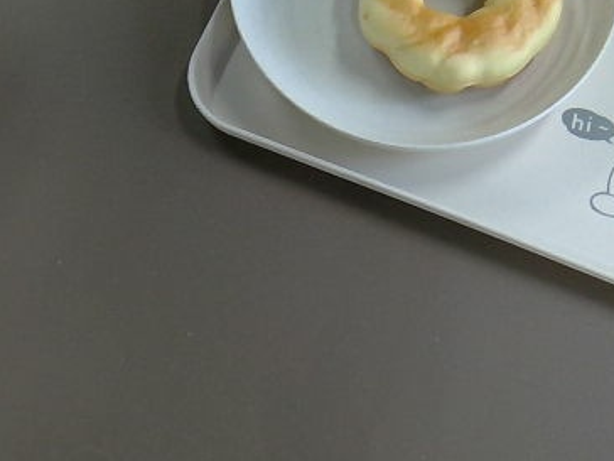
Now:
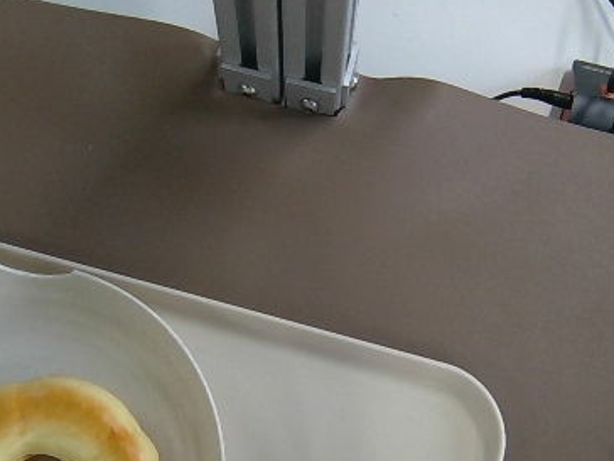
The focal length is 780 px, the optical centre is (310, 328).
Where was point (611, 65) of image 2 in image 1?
out of view
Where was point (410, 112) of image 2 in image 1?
out of view
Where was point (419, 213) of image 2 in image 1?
out of view
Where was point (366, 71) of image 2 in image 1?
out of view
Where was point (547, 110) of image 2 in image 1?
out of view
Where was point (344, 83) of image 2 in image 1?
out of view
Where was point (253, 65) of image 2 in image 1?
out of view
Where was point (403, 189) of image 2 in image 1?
out of view
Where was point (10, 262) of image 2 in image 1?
out of view
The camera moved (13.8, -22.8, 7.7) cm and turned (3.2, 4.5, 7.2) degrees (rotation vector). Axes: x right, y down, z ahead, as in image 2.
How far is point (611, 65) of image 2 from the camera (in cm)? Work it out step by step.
Same point in image 1: out of view, so can't triangulate
Depth ≈ 54.1 cm
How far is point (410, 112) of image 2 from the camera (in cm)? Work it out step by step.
Same point in image 1: out of view, so can't triangulate
Depth ≈ 41.0 cm
